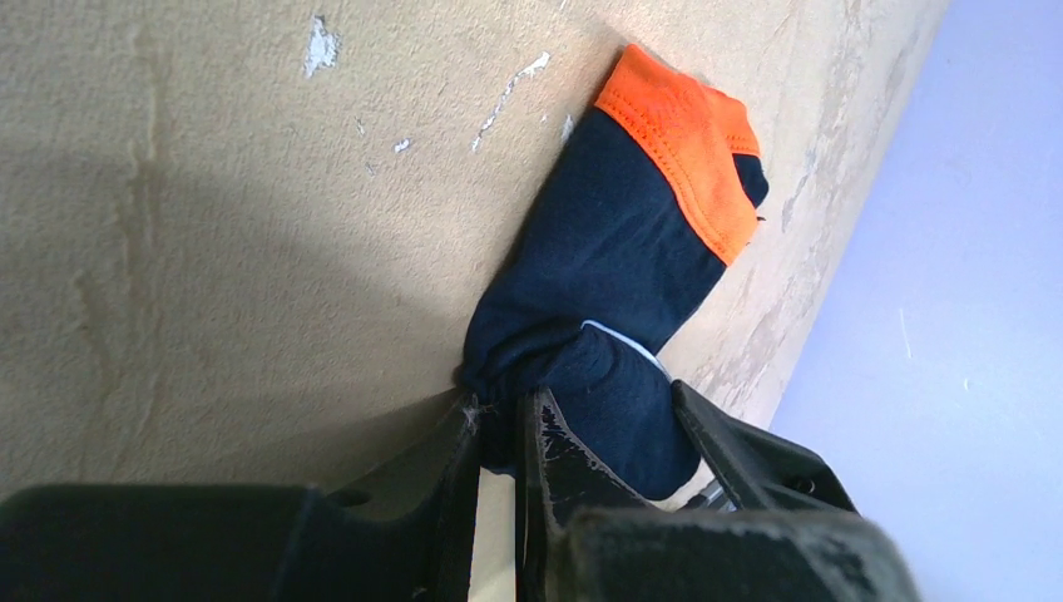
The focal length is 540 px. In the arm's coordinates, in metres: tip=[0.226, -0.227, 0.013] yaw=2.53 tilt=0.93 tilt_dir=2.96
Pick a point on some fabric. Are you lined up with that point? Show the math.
Fabric: at (618, 264)
Spot straight below the gripper: (511, 397)
Error right in the picture ~ 0.040 m
Error up in the picture ~ 0.029 m
Picture right, in the arm's axes = (cos(yaw), sin(yaw)) = (cos(2.53), sin(2.53)) = (-0.819, 0.574)
Picture up, in the arm's axes = (-sin(yaw), cos(yaw)) = (-0.574, -0.819)
Move = error right * picture right + error up * picture up = 0.040 * (-0.819, 0.574) + 0.029 * (-0.574, -0.819) = (-0.049, -0.001) m
Target = tip + move = (0.226, -0.227) + (-0.049, -0.001) = (0.177, -0.228) m
Length of the move = sqrt((-0.049)**2 + (-0.001)**2) = 0.049 m
Lined up (within 0.02 m)? 0.049 >= 0.02, so no
